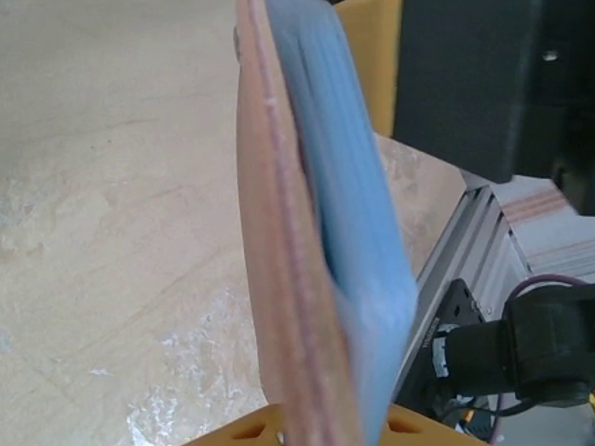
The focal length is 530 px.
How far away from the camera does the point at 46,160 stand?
0.264 metres

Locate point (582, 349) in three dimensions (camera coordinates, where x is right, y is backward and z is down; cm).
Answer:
(20.6, -37.0, 9.1)

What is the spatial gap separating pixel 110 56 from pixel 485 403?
1.490 feet

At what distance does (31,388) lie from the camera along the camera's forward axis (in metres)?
0.228

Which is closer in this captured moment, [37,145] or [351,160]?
[351,160]

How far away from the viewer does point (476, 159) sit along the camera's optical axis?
0.450 feet

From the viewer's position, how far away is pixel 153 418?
26.4cm

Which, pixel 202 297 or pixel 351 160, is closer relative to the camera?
pixel 351 160

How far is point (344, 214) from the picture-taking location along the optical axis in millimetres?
61

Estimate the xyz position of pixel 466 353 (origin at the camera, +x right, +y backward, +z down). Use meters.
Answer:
(0.144, -0.439, 0.110)

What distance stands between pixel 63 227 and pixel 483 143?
20.6 centimetres

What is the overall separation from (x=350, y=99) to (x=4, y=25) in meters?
0.264

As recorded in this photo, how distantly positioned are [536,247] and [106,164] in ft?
2.020

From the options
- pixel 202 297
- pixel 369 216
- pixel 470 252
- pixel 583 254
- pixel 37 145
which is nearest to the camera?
pixel 369 216

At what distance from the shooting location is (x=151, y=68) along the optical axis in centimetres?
33.1

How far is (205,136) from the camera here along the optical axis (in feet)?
1.141

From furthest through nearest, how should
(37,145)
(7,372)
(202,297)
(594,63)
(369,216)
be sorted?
1. (202,297)
2. (37,145)
3. (7,372)
4. (594,63)
5. (369,216)

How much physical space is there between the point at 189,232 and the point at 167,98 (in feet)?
0.284

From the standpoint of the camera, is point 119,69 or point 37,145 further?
point 119,69

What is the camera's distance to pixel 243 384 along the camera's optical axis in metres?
0.311

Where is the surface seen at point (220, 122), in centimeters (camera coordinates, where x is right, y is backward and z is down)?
(-5.2, -36.2, -6.8)

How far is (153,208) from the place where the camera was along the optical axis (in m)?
0.302

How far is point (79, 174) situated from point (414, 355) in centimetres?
30.6
